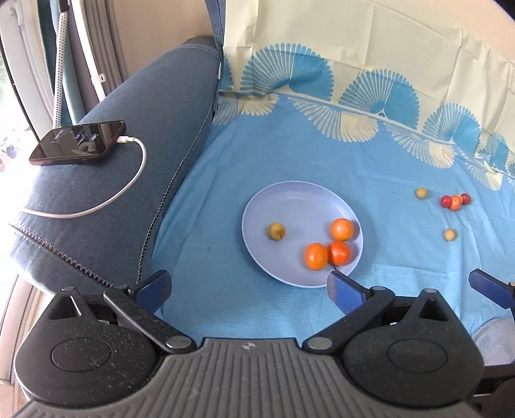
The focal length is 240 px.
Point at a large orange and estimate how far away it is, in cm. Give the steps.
Location: (315, 256)
Edge pixels: (316, 242), (316, 269)
Size in the image = 269 - 242 = 27 px
Physical size ≈ 3.8 cm
Depth = focal length · physical size / size in the image = 240 · 3.8 / 27 = 33.8 cm
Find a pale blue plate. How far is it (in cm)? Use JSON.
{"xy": [306, 208], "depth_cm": 39.8}
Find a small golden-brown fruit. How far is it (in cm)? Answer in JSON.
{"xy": [276, 230], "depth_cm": 35.1}
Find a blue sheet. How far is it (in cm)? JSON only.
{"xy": [222, 295], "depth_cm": 31.2}
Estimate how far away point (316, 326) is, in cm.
29.0
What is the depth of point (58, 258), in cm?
17.7
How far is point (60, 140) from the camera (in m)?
0.25
